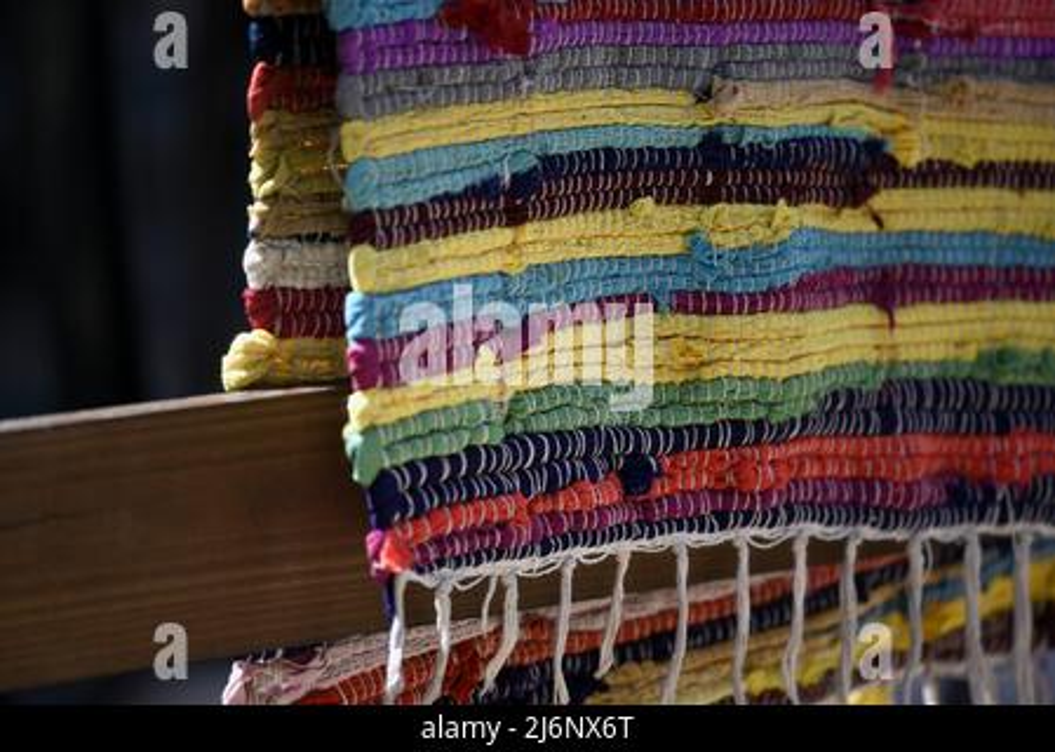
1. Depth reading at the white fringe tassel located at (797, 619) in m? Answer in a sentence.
From the lens, the white fringe tassel located at (797, 619) is about 1.34 m away.
